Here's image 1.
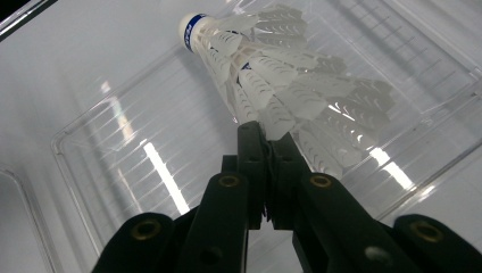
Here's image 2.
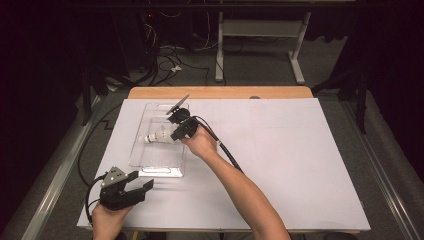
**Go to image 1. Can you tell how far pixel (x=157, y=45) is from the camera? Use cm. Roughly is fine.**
19 cm.

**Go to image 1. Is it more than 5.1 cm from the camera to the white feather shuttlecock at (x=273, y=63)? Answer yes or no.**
Yes.

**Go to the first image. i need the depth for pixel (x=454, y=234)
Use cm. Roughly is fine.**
5 cm.

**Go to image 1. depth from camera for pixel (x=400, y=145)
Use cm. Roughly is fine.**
14 cm.

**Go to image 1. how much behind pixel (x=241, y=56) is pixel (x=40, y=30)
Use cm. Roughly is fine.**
10 cm.

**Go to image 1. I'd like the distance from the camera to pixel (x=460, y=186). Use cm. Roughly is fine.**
13 cm.

